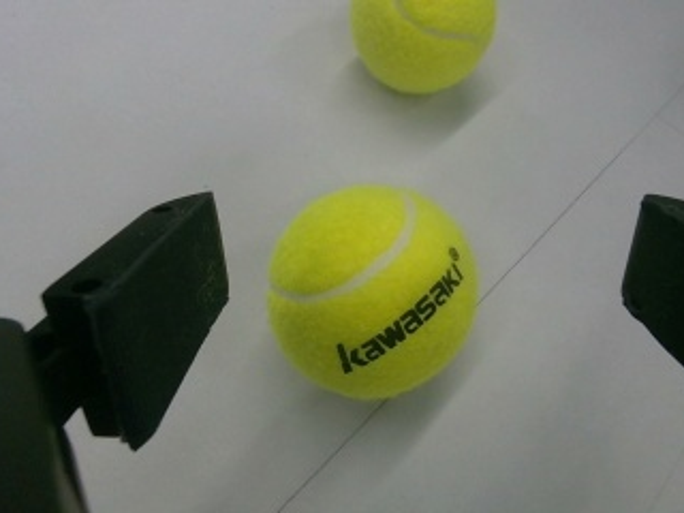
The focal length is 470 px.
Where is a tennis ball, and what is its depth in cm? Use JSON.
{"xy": [370, 296], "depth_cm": 12.0}
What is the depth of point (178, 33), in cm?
23.6
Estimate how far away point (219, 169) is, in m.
0.202
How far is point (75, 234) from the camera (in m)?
0.182
